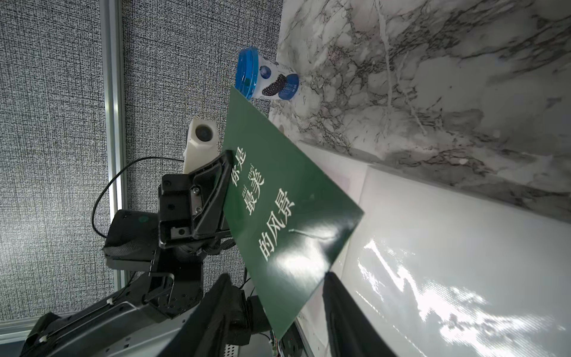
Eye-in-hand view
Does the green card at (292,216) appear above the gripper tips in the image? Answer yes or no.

Yes

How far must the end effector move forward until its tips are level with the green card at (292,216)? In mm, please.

25

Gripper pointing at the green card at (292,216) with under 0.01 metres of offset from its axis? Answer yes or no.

No

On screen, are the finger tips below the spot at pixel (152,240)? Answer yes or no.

Yes

